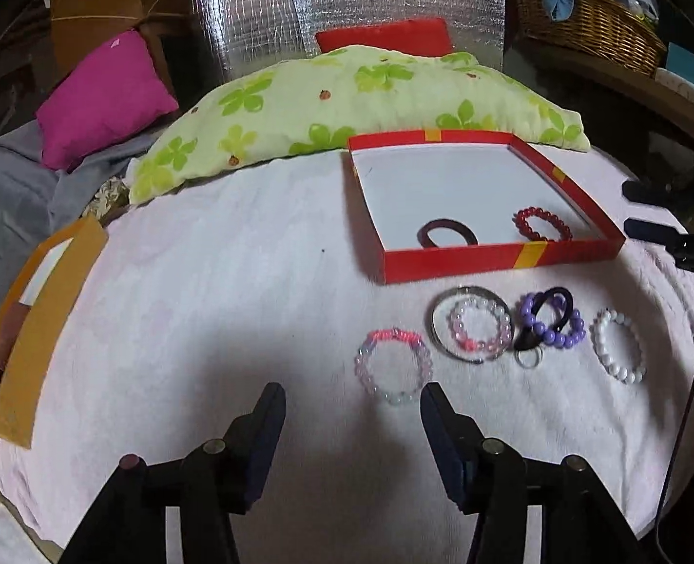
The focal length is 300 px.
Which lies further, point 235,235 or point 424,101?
point 424,101

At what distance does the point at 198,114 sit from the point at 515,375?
1.975 feet

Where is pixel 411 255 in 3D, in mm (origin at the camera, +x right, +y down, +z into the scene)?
(46, -20, 211)

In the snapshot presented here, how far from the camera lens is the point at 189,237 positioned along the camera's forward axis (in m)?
0.32

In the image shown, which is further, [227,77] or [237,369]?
[227,77]

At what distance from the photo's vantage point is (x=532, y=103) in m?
0.41

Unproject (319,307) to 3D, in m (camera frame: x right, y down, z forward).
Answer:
(-0.021, 0.019, 0.225)

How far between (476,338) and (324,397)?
4.36 inches

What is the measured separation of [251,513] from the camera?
13.0 centimetres

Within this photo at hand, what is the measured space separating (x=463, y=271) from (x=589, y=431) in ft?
0.52

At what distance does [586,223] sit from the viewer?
267mm

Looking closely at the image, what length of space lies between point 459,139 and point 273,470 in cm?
47.0

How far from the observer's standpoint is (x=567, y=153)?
0.43m

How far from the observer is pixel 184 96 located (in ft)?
2.39

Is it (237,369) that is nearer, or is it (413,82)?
(237,369)

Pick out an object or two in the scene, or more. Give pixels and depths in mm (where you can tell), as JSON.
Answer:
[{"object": "pink bead bracelet", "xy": [393, 365]}, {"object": "red tray", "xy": [497, 263], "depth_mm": 222}]

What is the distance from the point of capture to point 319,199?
1.098 feet

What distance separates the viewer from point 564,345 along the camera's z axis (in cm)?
16.8
